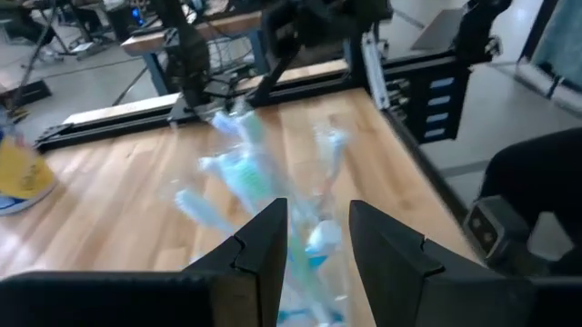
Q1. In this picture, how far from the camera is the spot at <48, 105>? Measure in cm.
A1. Looks like 336.9 centimeters.

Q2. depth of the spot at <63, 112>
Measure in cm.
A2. The spot at <63, 112> sits about 313.2 centimeters away.

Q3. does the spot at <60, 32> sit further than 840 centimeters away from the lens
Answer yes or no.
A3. No.

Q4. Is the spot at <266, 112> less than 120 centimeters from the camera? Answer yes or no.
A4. Yes.

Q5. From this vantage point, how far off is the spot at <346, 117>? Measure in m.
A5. 0.559 meters.

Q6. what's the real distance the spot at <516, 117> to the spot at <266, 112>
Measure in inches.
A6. About 77.9 inches.

